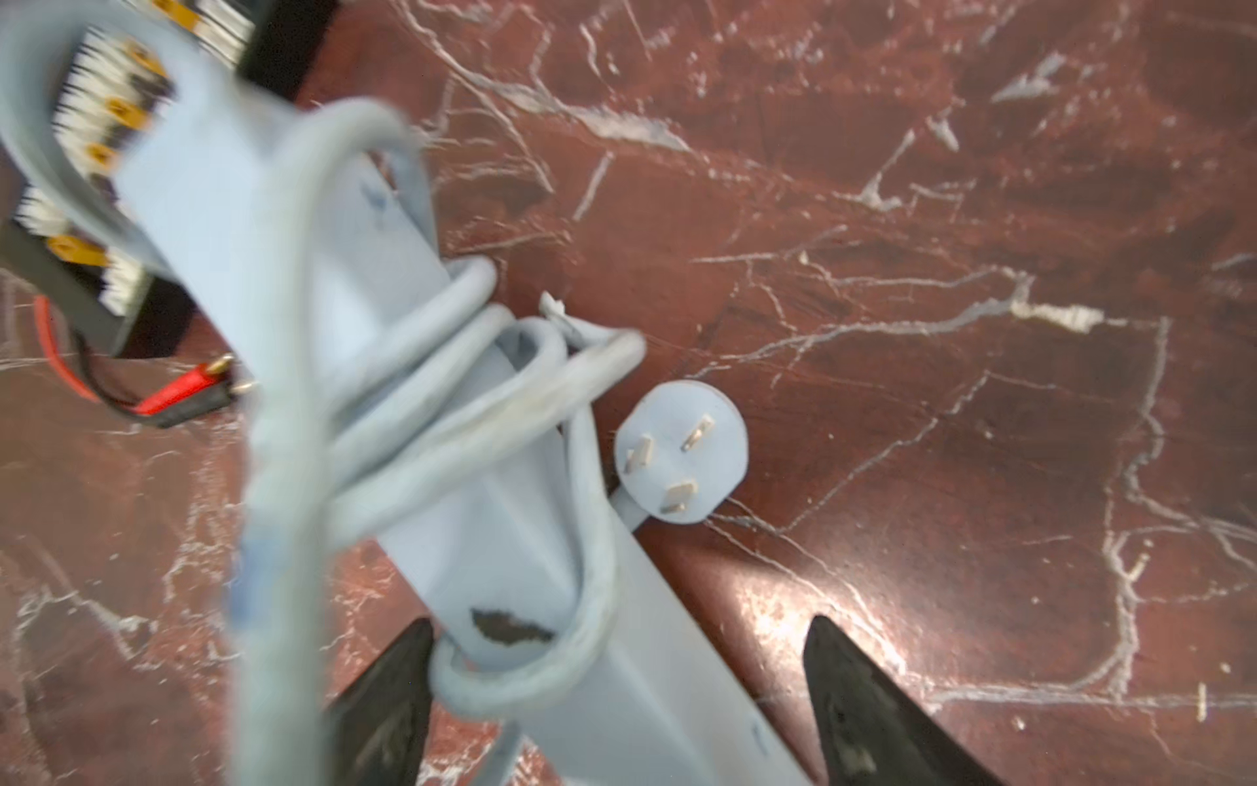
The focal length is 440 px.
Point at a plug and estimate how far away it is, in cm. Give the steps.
Position in the image: (683, 446)
Opposite edges: (634, 500), (730, 400)
Size in the image = √((730 - 634)² + (500 - 400)²) = 139 px
Physical size ≈ 4.1 cm
Distance from the camera = focal length × physical size / size in the image = 440 × 4.1 / 139 = 13.0 cm
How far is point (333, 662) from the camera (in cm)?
16.6
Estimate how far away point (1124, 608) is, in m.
0.12
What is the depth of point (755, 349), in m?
0.13
